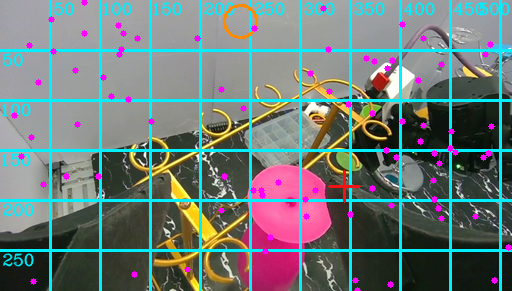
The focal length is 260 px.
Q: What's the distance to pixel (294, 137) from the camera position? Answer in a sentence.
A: In camera coordinates, pixel (294, 137) has a depth of 0.703m.
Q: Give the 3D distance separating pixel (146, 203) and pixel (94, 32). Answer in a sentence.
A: From pixel (146, 203) to pixel (94, 32) it is 0.456m.
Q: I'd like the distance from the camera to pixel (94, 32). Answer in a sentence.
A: The camera is separated from pixel (94, 32) by 0.445m.
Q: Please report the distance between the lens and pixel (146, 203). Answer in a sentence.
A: Pixel (146, 203) appears at a camera distance of 0.115m.
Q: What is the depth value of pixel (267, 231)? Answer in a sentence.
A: From the viewpoint of this photo, pixel (267, 231) is 0.205m away.
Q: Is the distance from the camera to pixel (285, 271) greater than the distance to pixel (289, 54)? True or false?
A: False
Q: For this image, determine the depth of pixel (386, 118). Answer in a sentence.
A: In this image, the depth of pixel (386, 118) is roughly 0.377m.
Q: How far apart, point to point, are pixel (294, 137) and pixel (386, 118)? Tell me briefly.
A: Straight-line distance, pixel (294, 137) to pixel (386, 118): 0.336m.
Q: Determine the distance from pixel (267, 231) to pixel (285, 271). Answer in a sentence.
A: The distance separating pixel (267, 231) and pixel (285, 271) is roughly 0.113m.
